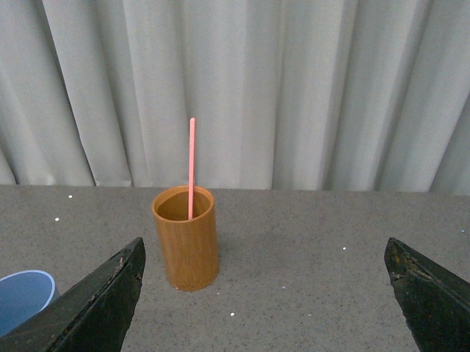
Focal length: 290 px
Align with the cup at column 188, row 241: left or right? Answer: Left.
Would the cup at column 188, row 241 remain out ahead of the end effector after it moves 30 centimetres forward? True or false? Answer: False.
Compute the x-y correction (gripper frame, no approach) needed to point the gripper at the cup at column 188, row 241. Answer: 6.7 centimetres to the left and 18.1 centimetres down.
